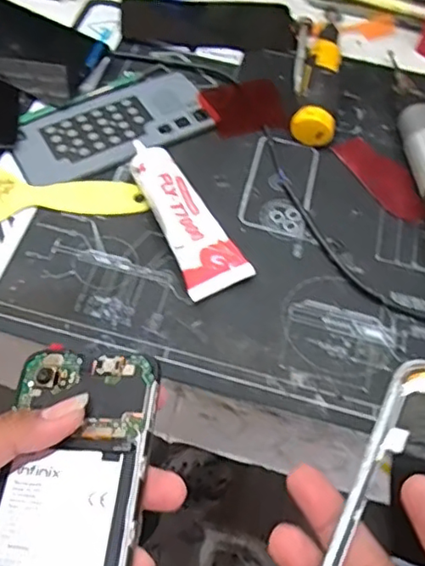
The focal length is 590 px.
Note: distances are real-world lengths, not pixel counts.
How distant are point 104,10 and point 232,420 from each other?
0.382 metres

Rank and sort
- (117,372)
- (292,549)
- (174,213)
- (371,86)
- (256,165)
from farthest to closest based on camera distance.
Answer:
(371,86), (256,165), (174,213), (117,372), (292,549)

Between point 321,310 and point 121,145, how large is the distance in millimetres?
194

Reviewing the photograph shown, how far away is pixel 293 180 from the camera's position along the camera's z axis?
1.450 feet

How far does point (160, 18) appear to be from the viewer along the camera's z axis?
560 mm

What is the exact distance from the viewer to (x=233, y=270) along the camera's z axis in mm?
387

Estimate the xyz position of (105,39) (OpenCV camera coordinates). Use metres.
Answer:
(-0.090, -0.205, 0.480)

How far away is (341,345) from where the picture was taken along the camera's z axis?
0.379m

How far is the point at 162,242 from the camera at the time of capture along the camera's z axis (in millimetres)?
403

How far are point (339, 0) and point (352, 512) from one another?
0.472m

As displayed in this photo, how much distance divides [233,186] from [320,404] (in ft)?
0.564

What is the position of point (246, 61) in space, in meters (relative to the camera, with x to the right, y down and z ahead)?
(0.030, -0.196, 0.512)

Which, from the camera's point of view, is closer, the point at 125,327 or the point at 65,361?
the point at 65,361

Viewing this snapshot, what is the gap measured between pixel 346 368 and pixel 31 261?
0.709ft

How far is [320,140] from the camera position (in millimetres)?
453

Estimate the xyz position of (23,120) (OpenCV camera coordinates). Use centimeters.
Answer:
(-14.8, -12.7, 44.7)

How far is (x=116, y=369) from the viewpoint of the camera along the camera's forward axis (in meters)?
0.294

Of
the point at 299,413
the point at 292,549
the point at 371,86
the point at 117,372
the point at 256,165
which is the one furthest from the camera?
the point at 371,86

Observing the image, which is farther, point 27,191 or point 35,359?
point 27,191

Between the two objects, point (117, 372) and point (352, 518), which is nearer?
point (352, 518)

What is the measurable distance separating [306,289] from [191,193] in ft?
0.341

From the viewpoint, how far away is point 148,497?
0.263 m

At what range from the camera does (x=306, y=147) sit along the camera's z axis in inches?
18.29
